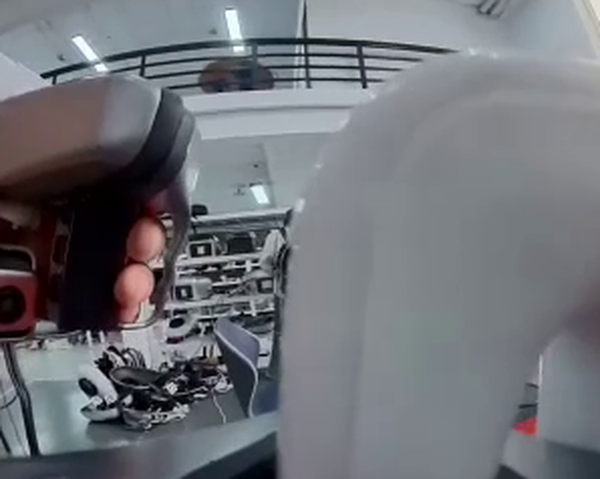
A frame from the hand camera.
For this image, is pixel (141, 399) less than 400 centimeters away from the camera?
Yes
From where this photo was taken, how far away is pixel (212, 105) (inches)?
117.1 inches
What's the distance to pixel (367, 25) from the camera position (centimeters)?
337.3 centimeters
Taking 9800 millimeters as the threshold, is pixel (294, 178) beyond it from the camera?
No
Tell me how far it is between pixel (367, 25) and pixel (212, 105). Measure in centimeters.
225.2 centimeters
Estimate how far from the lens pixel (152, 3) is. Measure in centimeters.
411.5 centimeters
